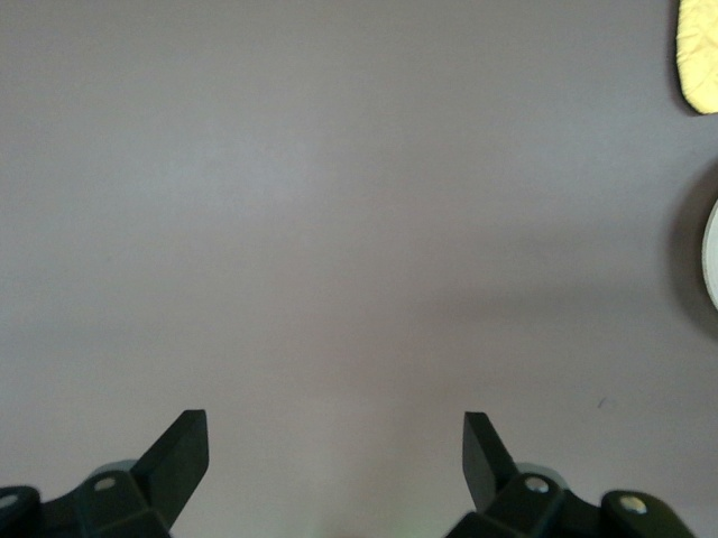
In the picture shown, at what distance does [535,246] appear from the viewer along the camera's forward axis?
604 mm

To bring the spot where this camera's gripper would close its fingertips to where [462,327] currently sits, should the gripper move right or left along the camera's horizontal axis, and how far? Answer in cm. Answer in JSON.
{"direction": "right", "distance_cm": 15.5}

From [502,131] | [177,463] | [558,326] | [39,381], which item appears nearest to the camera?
[177,463]

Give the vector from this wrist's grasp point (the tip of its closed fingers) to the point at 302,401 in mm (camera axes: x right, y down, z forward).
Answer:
(-81, 132, 496)

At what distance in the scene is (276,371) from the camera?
65.3cm

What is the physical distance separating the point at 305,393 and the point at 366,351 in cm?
11.5

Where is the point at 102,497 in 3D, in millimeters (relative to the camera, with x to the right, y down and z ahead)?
(-60, 51, 99)

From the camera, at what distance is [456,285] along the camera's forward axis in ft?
2.03

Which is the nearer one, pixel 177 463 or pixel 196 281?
pixel 177 463

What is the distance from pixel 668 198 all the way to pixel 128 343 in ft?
2.63

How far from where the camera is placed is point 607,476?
65.9 centimetres

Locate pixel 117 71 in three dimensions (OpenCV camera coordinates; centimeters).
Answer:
(-33.5, -27.7, 58.8)

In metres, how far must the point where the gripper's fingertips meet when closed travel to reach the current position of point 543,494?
0.08

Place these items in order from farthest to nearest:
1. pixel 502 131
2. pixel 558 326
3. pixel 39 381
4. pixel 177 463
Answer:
pixel 39 381 > pixel 558 326 > pixel 502 131 > pixel 177 463

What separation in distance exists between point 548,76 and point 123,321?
69.2 centimetres

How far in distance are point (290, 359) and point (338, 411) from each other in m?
0.11

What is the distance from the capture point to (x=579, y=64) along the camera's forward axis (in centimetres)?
56.1

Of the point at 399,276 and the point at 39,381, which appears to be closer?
the point at 399,276

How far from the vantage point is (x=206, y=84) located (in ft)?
1.92

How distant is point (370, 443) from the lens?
2.187 feet

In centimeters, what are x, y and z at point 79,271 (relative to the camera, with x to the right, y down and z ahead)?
(-42.0, -0.3, 64.0)

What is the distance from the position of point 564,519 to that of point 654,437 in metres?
0.70

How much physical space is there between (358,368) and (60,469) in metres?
0.52

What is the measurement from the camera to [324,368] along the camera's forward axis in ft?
2.13

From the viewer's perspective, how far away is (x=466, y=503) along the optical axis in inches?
26.67

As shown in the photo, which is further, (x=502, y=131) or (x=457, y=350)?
(x=457, y=350)

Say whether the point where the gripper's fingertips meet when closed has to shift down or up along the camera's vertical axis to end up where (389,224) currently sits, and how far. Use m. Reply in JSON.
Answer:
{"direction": "up", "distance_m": 0.131}
